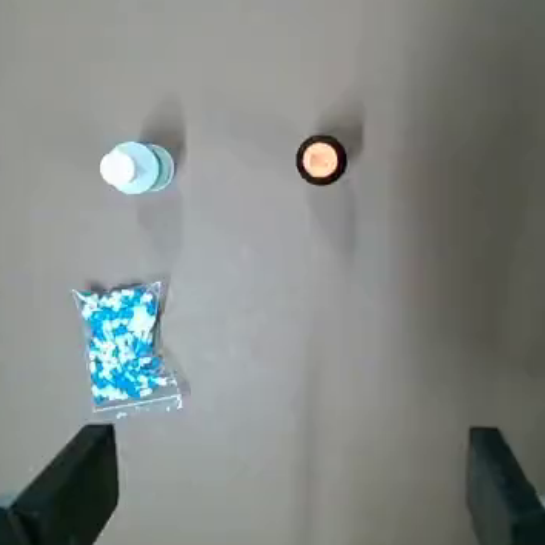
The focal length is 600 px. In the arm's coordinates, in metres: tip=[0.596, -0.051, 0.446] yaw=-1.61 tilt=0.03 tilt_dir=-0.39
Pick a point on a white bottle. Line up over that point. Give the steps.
White bottle: at (136, 167)
Where the gripper would land: (322, 249)
Gap right in the image: about -0.157 m
Gap up in the image: about 0.081 m
Image right, in the arm's axes = (cos(yaw), sin(yaw)) = (cos(-1.61), sin(-1.61)) = (-0.039, -0.999)
Image up, in the arm's axes = (-sin(yaw), cos(yaw)) = (0.999, -0.039)
Move = gap right * image right + gap up * image up = -0.157 * (-0.039, -0.999) + 0.081 * (0.999, -0.039) = (0.087, 0.154) m
Goal = tip + move = (0.596, -0.051) + (0.087, 0.154) = (0.683, 0.103) m
Length of the move = sqrt(0.087^2 + 0.154^2) = 0.177 m
Lined up before moving (within 0.02 m)? 0.177 >= 0.02, so no
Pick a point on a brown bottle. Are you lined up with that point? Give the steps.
Brown bottle: at (320, 159)
Where the gripper would land: (322, 249)
Gap right in the image: about 0.001 m
Gap up in the image: about 0.086 m
Image right, in the arm's axes = (cos(yaw), sin(yaw)) = (cos(-1.61), sin(-1.61)) = (-0.039, -0.999)
Image up, in the arm's axes = (-sin(yaw), cos(yaw)) = (0.999, -0.039)
Move = gap right * image right + gap up * image up = 0.001 * (-0.039, -0.999) + 0.086 * (0.999, -0.039) = (0.086, -0.004) m
Goal = tip + move = (0.596, -0.051) + (0.086, -0.004) = (0.682, -0.055) m
Length of the move = sqrt(0.086^2 + (-0.004)^2) = 0.086 m
Lined up (within 0.02 m)? 0.086 >= 0.02, so no
